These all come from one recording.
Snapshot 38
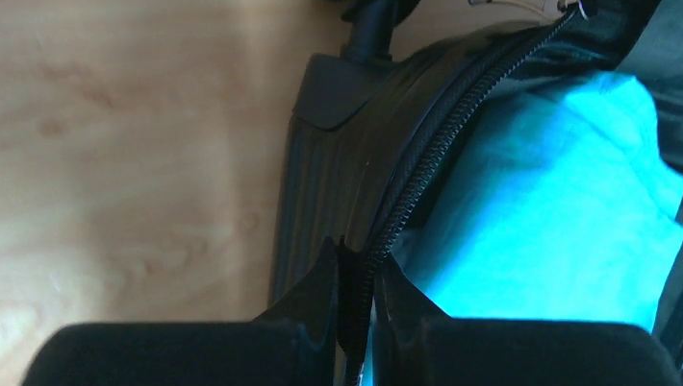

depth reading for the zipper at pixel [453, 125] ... 10.8 centimeters
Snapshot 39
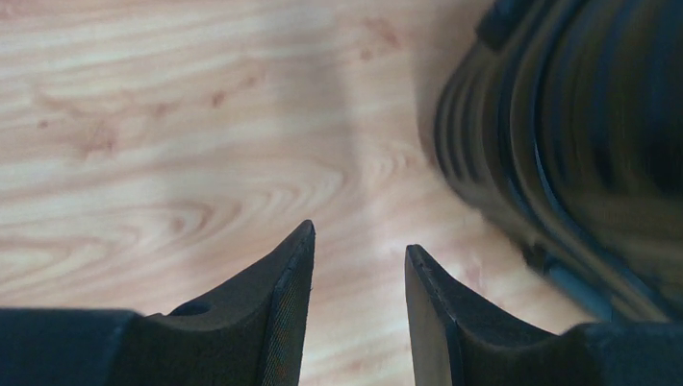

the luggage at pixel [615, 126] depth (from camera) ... 12.4 centimeters
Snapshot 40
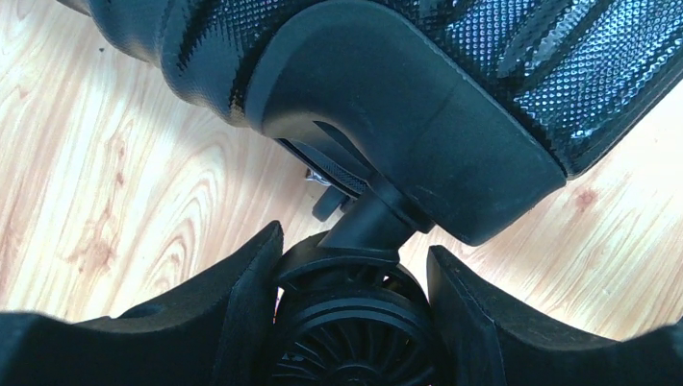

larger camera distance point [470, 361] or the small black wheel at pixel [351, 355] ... The small black wheel at pixel [351, 355]
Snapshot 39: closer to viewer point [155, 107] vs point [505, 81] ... Point [505, 81]
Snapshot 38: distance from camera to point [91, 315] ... 19.2 centimeters
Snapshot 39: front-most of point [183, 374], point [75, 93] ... Point [183, 374]
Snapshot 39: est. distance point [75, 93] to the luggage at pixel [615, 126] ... 25.8 centimeters
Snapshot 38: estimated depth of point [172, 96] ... 18.2 centimeters
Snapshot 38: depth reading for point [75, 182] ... 17.3 centimeters
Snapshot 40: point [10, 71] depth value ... 33.9 centimeters
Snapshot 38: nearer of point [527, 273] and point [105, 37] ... Point [105, 37]
